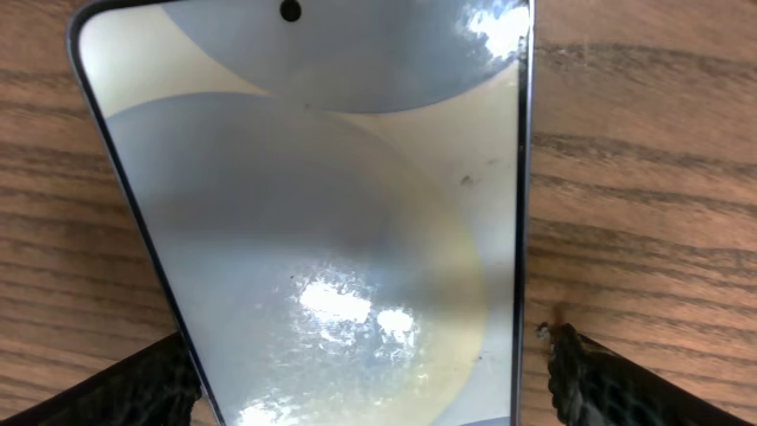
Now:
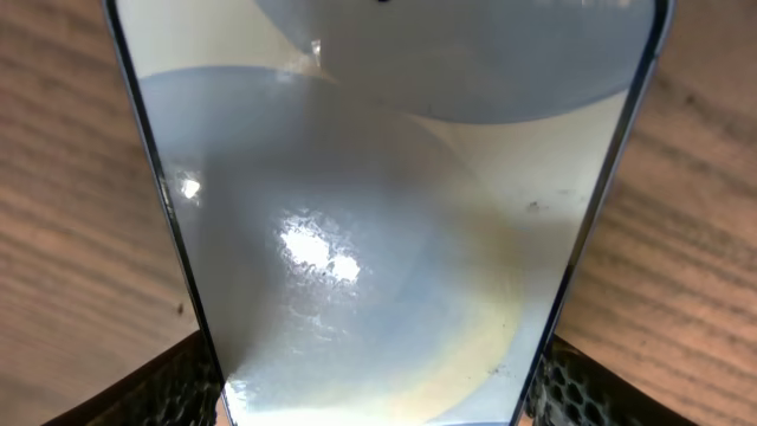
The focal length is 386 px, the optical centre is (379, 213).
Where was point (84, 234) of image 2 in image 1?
[70, 360]
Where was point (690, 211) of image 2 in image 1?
[569, 218]
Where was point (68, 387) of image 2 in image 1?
out of view
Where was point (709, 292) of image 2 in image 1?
[626, 285]
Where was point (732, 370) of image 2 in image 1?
[690, 353]
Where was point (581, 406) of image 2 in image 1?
on the gripper
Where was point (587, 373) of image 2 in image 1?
on the gripper
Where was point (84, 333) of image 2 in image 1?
out of view
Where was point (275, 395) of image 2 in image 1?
out of view
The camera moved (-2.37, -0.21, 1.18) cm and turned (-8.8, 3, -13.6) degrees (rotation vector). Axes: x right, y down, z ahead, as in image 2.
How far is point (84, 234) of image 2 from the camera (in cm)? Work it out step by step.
Match in image 1: (70, 360)
Lens distortion: small
Without the rotation = (70, 360) rotated by (8.8, -3, 13.6) degrees = (26, 222)
Shift in x = 26 - 84 = -58 px
Pixels from centre = 26 - 379 = -353 px
Depth = (focal length * move right - pixels from centre * move ahead) / shift = (386 * (-2.37) - (-353) * 1.18) / (-58) = (-914.82 - (-416.54)) / (-58) = -498.28 / (-58) = 8.6 cm
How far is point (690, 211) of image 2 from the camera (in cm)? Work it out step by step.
Match in image 1: (569, 218)
Lens distortion: small
Without the rotation = (569, 218) rotated by (8.8, -3, 13.6) degrees = (545, 201)
Shift in x = 545 - 690 = -145 px
Pixels from centre = 545 - 379 = 166 px
Depth = (focal length * move right - pixels from centre * move ahead) / shift = (386 * (-2.37) - 166 * 1.18) / (-145) = (-914.82 - 195.88) / (-145) = -1110.7 / (-145) = 7.7 cm
